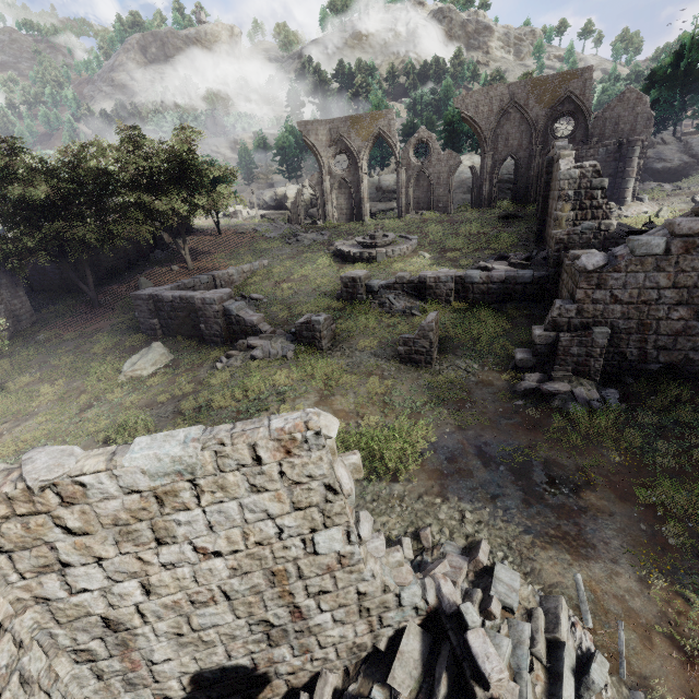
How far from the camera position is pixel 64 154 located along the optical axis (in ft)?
72.1

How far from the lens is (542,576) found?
22.5 feet

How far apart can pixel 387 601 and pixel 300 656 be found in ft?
5.26

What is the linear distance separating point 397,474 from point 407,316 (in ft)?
30.4

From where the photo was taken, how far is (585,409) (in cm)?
980

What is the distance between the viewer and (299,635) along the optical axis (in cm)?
527

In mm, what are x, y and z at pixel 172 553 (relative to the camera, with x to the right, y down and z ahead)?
(-2124, 2438, 4184)

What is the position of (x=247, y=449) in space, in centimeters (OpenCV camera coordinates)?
(-114, 112, 392)

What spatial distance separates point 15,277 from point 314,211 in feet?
121

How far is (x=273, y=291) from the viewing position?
2250 centimetres

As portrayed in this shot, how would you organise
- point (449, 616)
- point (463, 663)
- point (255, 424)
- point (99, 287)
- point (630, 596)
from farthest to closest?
point (99, 287) → point (630, 596) → point (449, 616) → point (463, 663) → point (255, 424)

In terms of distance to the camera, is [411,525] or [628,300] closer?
[411,525]

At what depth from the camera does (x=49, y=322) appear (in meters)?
22.5

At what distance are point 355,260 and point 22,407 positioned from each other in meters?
19.5

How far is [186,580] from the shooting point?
14.4 ft

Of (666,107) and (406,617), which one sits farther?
(666,107)

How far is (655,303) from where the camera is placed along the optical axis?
10250 millimetres

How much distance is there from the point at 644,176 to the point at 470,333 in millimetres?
38631

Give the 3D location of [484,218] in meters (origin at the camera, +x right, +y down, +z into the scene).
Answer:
(11.34, -10.98, 29.39)

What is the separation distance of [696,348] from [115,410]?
65.3 ft

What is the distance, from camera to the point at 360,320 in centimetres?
1672

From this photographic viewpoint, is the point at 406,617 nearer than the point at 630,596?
Yes

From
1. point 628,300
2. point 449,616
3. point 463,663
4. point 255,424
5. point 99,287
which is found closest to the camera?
point 255,424
